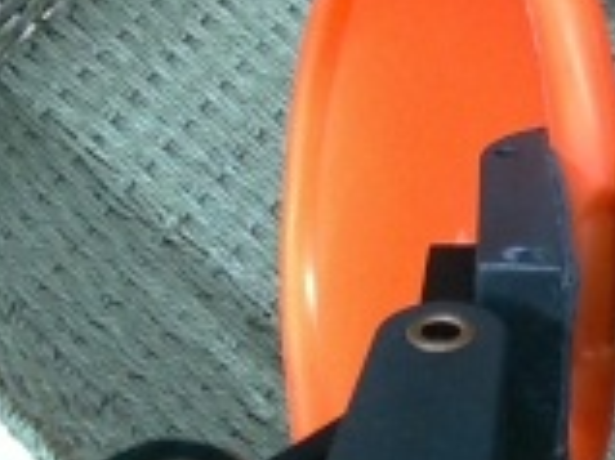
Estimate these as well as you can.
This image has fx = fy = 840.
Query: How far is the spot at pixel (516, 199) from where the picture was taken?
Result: approx. 0.086 m
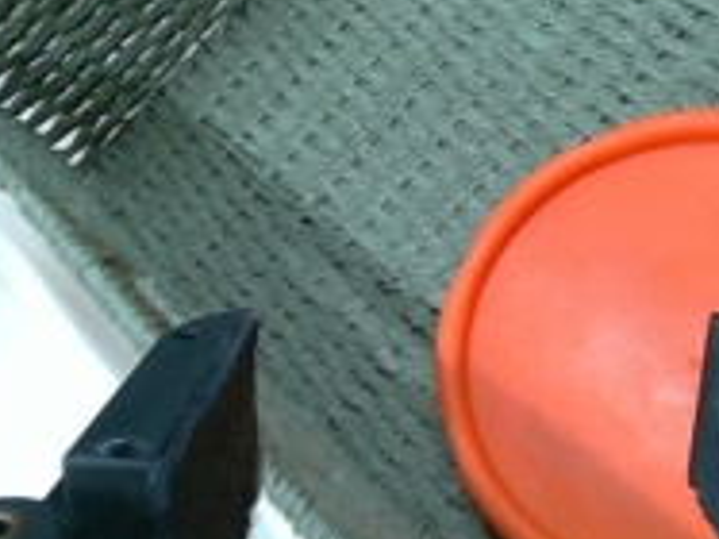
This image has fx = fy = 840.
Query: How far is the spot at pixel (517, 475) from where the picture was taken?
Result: approx. 0.238 m
